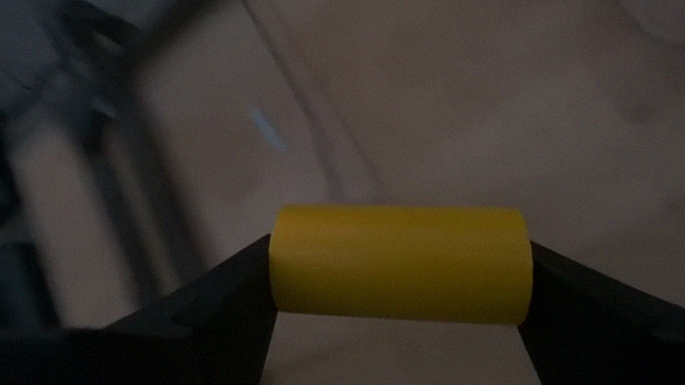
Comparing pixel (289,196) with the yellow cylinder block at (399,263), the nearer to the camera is the yellow cylinder block at (399,263).
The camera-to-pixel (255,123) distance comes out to 29.5cm.
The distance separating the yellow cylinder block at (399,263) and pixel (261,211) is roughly 22.1cm.
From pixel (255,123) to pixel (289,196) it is 6.4cm.
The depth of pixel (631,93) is 20.2cm.
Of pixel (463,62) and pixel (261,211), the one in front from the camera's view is pixel (463,62).
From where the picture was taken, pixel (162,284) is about 31.7cm away.
